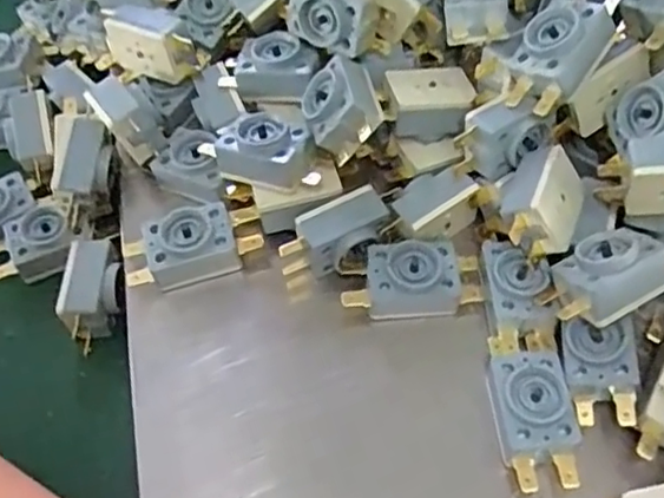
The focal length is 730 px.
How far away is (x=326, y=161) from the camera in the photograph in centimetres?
31.0

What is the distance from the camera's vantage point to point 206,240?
12.08 inches

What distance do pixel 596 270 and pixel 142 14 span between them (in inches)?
9.27

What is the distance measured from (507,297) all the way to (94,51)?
25.2 centimetres

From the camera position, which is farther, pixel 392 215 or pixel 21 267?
pixel 21 267

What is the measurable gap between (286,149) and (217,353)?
0.09 meters

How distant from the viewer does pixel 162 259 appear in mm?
305

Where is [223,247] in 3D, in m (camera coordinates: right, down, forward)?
(-0.045, -0.001, 0.307)

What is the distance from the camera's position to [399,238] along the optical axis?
0.30 metres

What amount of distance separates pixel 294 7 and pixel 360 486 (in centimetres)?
20.7

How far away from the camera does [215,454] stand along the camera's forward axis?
0.27 metres

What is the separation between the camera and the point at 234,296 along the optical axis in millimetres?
319

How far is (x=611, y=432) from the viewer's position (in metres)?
0.28

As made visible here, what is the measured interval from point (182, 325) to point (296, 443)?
0.07 m

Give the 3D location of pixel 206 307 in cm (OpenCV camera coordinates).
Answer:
(-5.4, 2.5, 31.8)

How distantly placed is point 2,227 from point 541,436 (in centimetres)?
26.1

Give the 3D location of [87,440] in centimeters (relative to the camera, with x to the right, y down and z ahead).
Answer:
(-10.2, 8.0, 31.2)

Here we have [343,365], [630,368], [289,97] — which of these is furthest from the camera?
[289,97]

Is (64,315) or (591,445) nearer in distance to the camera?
(591,445)

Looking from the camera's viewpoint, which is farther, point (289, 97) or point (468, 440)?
point (289, 97)

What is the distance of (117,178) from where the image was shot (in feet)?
1.15

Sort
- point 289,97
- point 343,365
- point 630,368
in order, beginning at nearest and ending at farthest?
1. point 630,368
2. point 343,365
3. point 289,97

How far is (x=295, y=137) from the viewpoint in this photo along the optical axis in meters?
0.31
